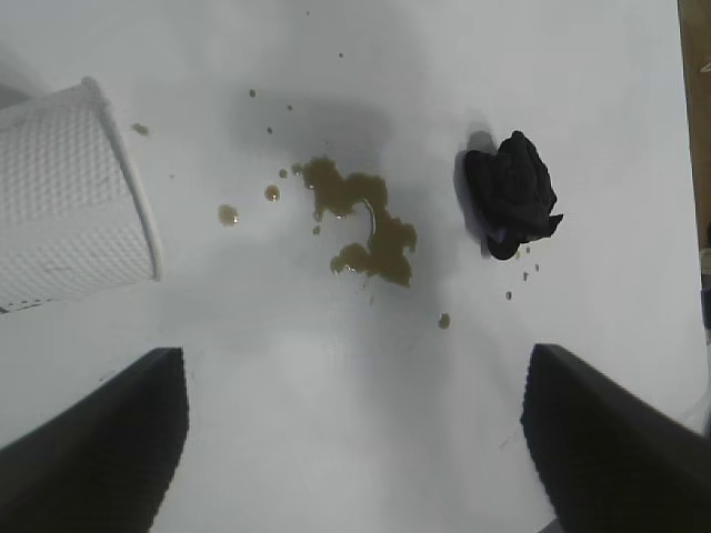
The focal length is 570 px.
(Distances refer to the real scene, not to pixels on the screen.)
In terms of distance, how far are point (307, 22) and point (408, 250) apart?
0.553 feet

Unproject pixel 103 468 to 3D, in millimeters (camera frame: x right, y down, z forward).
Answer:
(-39, 33, 87)

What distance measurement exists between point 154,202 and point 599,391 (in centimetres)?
27.2

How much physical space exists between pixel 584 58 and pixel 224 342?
0.423 m

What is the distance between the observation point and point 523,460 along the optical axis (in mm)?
497

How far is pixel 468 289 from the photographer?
1.488ft

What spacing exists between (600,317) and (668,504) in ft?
1.725

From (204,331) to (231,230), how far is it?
0.200 ft

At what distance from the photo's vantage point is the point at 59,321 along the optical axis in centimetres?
28.6

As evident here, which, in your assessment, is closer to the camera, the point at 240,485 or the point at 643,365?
the point at 240,485

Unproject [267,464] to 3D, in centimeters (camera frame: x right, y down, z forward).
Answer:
(-5.8, 13.1, 35.2)

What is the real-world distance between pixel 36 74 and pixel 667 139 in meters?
0.618

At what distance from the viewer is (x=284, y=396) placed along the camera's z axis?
0.360 m

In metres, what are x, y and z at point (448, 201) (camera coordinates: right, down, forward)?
(0.066, -0.038, 0.439)

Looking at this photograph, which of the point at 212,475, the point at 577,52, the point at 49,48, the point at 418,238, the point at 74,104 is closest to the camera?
the point at 74,104

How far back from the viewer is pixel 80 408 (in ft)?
0.305

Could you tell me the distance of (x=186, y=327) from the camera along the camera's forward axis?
32.4 centimetres

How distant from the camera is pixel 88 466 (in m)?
0.082

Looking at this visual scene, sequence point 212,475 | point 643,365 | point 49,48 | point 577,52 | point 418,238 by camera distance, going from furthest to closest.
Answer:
point 643,365 > point 577,52 > point 418,238 > point 212,475 > point 49,48

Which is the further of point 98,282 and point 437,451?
point 437,451

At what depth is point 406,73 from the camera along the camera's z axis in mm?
410

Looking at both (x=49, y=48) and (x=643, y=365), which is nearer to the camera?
(x=49, y=48)

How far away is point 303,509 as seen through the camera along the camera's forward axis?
0.366 m
